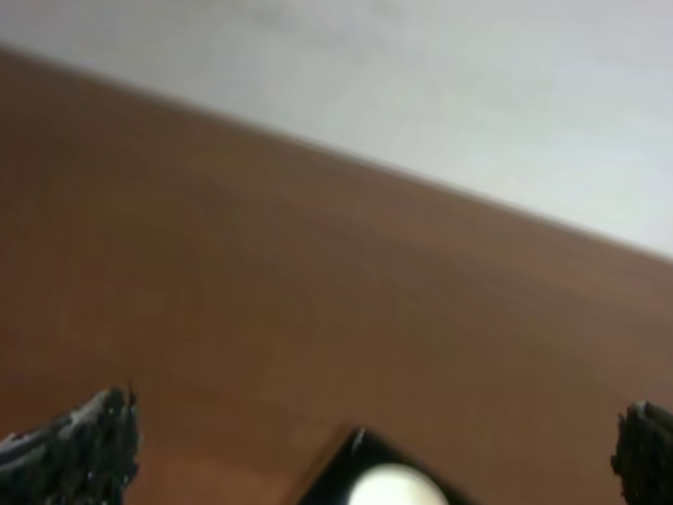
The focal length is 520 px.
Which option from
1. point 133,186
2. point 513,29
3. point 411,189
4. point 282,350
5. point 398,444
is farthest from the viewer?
point 411,189

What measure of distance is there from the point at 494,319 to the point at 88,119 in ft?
1.420

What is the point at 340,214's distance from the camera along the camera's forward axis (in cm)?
50.8

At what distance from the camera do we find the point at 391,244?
1.599 ft

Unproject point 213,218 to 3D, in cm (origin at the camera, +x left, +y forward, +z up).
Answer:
(10.2, 44.9, 2.8)

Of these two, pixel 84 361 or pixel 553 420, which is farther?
pixel 553 420

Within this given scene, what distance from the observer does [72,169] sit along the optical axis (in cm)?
45.8

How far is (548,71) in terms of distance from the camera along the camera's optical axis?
0.533m

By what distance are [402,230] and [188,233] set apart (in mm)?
202

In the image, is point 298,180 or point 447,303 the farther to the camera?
point 298,180

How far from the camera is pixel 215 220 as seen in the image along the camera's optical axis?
0.447m

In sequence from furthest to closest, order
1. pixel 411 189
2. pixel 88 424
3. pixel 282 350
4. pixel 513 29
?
pixel 411 189 → pixel 513 29 → pixel 282 350 → pixel 88 424

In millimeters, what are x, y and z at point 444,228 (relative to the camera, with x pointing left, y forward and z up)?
(-113, 536, 25)

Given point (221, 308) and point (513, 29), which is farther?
point (513, 29)

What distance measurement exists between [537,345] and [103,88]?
52.9 cm

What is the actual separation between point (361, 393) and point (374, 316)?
77 millimetres

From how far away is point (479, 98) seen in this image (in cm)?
56.2

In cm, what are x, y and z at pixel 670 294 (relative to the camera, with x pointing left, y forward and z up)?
(-37.2, 54.5, -4.7)

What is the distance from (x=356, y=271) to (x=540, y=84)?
0.994 ft

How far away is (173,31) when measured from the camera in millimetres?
581

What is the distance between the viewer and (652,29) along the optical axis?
493 mm

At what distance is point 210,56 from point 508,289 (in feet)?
1.339

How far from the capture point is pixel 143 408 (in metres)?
0.290
